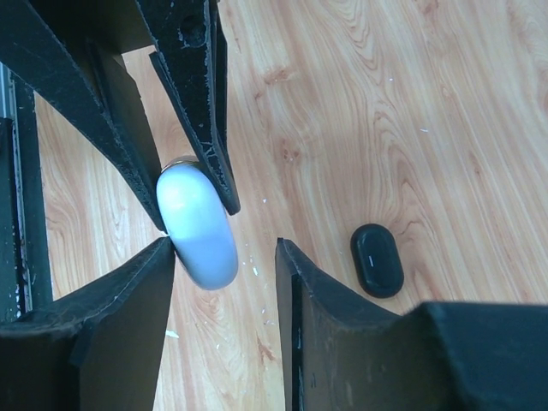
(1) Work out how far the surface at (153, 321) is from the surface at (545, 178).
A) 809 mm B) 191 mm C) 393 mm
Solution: C) 393 mm
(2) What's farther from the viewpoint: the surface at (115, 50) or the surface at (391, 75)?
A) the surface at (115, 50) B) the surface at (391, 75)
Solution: B) the surface at (391, 75)
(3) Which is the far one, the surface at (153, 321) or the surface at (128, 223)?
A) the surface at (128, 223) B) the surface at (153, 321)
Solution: A) the surface at (128, 223)
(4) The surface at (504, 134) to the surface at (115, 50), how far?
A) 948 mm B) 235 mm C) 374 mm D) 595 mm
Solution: C) 374 mm
